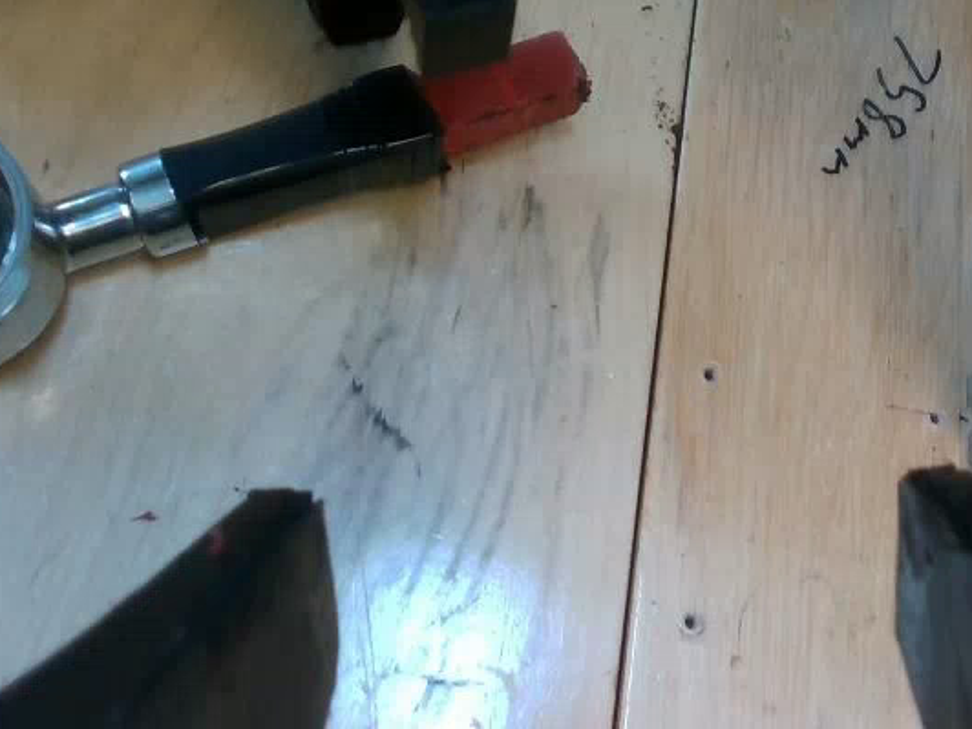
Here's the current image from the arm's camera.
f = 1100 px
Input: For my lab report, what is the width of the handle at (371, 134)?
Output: About 2.5 centimetres, judging by the image.
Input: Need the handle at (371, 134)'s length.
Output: Roughly 7.2 centimetres at its longest.
